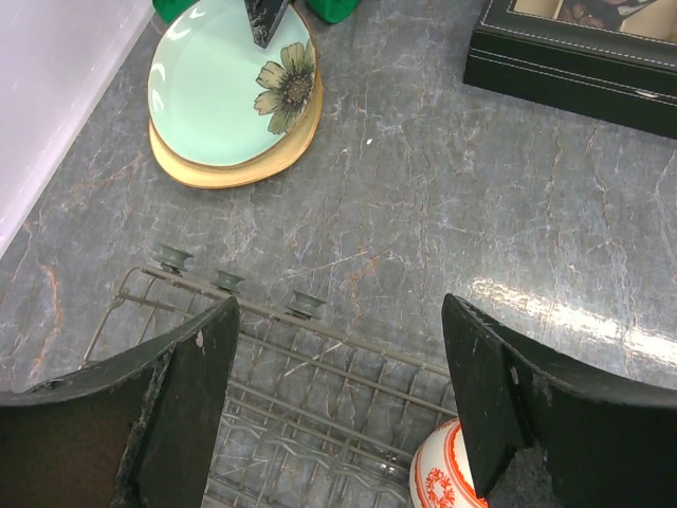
Where would you grab the pale green plate at (226, 97), its left or right side, to pull it in toward the middle of the image? Answer: Right
If this photo were mirrored left to right, would the part of the black compartmented tray at (598, 58) end up on the right half? Answer: No
Suppose the image is mirrored across its horizontal midline. Is the black compartmented tray at (598, 58) then right or left of centre? Answer: Right
